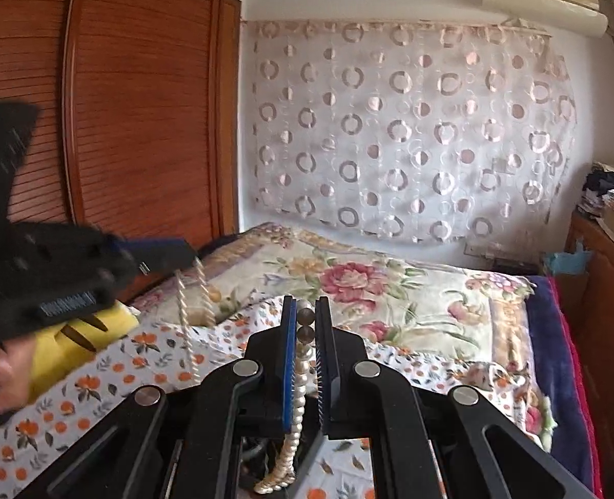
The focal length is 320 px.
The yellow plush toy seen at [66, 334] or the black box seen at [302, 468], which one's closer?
The black box.

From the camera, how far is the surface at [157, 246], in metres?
0.174 m.

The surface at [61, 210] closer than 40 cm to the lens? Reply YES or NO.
NO.

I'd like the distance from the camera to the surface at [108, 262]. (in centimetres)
14.3 cm.

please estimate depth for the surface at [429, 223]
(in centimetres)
198.6 cm.

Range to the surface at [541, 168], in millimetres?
1518 mm.

